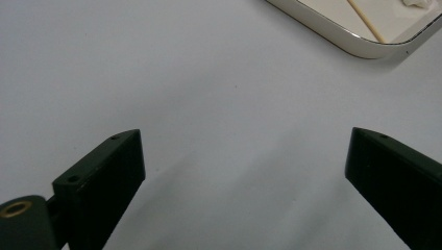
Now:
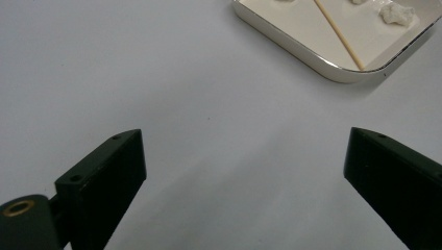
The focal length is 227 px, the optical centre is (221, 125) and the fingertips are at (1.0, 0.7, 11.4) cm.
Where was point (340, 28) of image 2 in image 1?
[361, 9]
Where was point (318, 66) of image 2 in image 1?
[342, 41]
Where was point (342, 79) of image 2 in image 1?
[366, 55]
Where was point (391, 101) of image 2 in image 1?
[415, 76]
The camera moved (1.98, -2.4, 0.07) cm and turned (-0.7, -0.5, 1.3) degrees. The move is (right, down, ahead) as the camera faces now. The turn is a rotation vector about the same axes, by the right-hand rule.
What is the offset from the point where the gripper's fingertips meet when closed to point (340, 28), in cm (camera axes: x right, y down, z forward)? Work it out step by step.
Match in image 1: (361, 9)
Lens distortion: small
Without the rotation = (361, 9) rotated by (0.7, 0.5, -1.3) degrees = (362, 2)
Disparity in y = 2 - 28 = -26 px
Pixels from centre = 2 - 125 = -123 px
Depth = (focal length * move down - pixels from centre * move ahead) / disparity = (227 * (-2.4) - (-123) * 0.07) / (-26) = (-544.8 - (-8.61)) / (-26) = -536.19 / (-26) = 20.6 cm
Right of the camera = (x - centre x) * depth / focal length = (340 - 221) * 20.6 / 227 = 10.8 cm
Down from the camera = (y - centre y) * depth / focal length = (28 - 125) * 20.6 / 227 = -8.8 cm
From the fingertips = (right, down, depth) - fingertips = (10.8, -8.8, 20.6) - (1.0, 0.7, 11.4) = (9.8, -9.5, 9.2) cm
Would the fingertips close on that exact spot? no
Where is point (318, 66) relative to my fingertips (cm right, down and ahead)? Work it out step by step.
Match in image 1: (342, 41)
Lens distortion: small
Without the rotation = (342, 41) rotated by (0.7, 0.5, -1.3) degrees = (343, 35)
Disparity in y = 35 - 66 = -31 px
Pixels from centre = 35 - 125 = -90 px
Depth = (focal length * move down - pixels from centre * move ahead) / disparity = (227 * (-2.4) - (-90) * 0.07) / (-31) = (-544.8 - (-6.3)) / (-31) = -538.5 / (-31) = 17.4 cm
Right of the camera = (x - centre x) * depth / focal length = (318 - 221) * 17.4 / 227 = 7.4 cm
Down from the camera = (y - centre y) * depth / focal length = (66 - 125) * 17.4 / 227 = -4.5 cm
From the fingertips = (right, down, depth) - fingertips = (7.4, -4.5, 17.4) - (1.0, 0.7, 11.4) = (6.4, -5.2, 6.0) cm
Would the fingertips close on that exact spot? no
